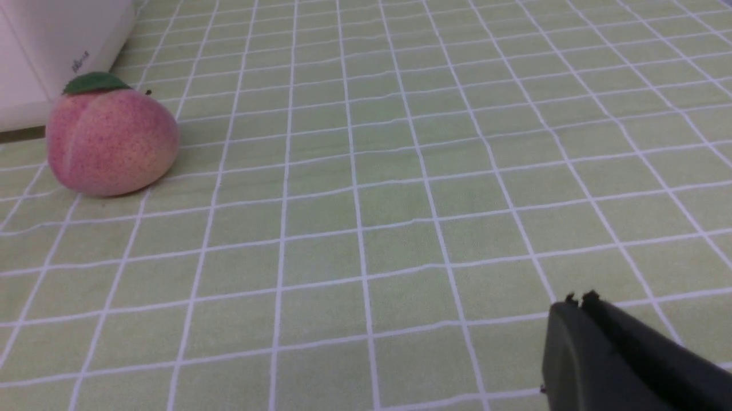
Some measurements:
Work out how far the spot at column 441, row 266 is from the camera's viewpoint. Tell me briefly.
Close to 28.6 cm.
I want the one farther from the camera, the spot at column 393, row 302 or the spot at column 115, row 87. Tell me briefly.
The spot at column 115, row 87, by depth.
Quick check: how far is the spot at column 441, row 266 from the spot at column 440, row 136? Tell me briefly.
Just about 12.5 cm.
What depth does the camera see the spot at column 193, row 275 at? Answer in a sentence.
The camera is 30.0 cm from the spot at column 193, row 275.
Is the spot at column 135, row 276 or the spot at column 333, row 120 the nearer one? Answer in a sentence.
That would be the spot at column 135, row 276.
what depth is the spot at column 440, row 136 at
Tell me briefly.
Looks like 37.7 cm.
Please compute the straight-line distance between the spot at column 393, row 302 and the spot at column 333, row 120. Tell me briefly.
Best guess: 18.7 cm.
